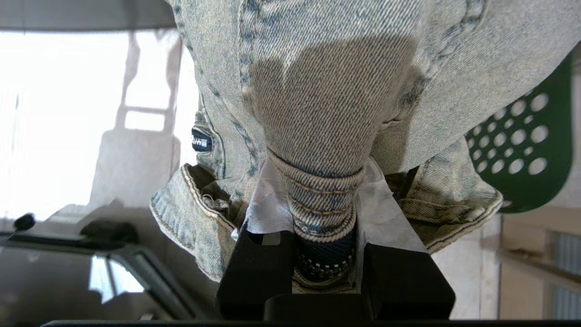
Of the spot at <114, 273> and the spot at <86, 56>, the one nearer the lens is the spot at <114, 273>.
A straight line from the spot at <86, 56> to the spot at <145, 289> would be 51.0cm long.
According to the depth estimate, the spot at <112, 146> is 60.4cm from the camera.
